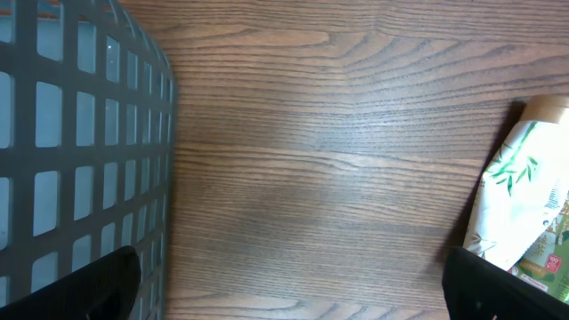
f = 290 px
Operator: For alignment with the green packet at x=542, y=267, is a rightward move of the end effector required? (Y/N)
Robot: Y
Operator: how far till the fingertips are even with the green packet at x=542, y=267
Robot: Around 125 mm to go.
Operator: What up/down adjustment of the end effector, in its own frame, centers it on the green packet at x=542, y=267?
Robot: The gripper should go 132 mm down.
